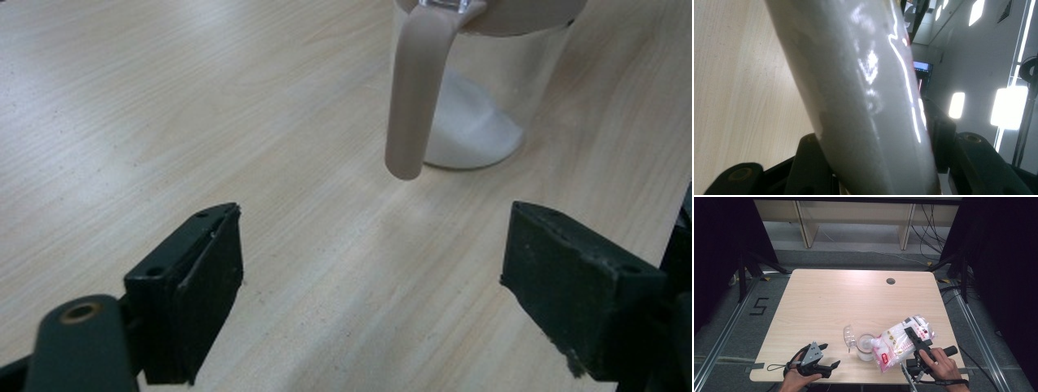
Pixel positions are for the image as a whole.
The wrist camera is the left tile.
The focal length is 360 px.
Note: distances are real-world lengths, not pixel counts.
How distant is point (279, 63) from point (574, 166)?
0.676 feet

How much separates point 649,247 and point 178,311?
0.628 feet

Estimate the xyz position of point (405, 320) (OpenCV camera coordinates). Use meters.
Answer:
(0.024, 0.050, 0.143)

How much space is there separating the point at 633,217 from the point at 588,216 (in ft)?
0.069

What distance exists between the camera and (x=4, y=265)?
165 mm

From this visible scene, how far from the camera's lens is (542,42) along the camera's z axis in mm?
140

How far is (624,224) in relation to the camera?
0.546ft

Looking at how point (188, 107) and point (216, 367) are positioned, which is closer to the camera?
point (216, 367)

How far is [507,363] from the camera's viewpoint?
0.433 feet

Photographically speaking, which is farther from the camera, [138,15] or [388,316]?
[138,15]

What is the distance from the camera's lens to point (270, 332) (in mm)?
143

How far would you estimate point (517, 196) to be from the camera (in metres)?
0.179

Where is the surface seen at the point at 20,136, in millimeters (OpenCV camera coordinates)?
(-206, -38, 222)

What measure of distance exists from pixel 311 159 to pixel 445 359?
0.400 ft

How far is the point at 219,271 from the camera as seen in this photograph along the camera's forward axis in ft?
0.271

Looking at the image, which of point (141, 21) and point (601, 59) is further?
point (141, 21)

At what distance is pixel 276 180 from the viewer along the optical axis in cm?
19.3
